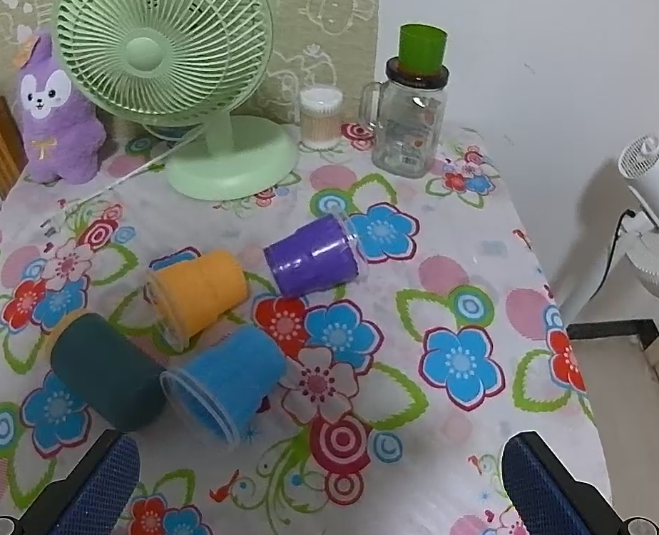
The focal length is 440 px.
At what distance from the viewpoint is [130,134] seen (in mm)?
619

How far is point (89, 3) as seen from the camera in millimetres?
282

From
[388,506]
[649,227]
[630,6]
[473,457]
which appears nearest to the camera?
[388,506]

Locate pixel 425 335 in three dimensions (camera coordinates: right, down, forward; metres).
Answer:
(0.089, 0.062, 0.398)

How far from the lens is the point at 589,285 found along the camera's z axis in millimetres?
749

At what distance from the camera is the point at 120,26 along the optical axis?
11.95 inches

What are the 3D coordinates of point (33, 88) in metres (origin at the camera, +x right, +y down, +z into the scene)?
(-0.392, -0.252, 0.458)

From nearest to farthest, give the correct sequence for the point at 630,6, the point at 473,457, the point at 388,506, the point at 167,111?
1. the point at 388,506
2. the point at 473,457
3. the point at 167,111
4. the point at 630,6

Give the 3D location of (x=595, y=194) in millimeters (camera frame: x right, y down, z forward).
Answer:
(540, -160, 768)

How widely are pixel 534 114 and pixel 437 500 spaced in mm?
609

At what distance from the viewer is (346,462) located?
31.9cm

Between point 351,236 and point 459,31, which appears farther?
point 459,31

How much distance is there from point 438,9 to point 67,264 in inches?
22.58

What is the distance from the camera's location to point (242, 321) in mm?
401

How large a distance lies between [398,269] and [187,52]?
29.3cm

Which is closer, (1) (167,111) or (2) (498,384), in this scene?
(2) (498,384)

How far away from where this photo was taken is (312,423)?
0.340 metres

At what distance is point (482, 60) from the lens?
571mm

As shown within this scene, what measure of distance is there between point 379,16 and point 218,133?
26.6 centimetres

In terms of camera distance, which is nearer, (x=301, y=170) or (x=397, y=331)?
(x=397, y=331)

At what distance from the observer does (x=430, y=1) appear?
1.648 feet

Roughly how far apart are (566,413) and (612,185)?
62.3 cm

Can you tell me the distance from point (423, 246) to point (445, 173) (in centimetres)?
14.6
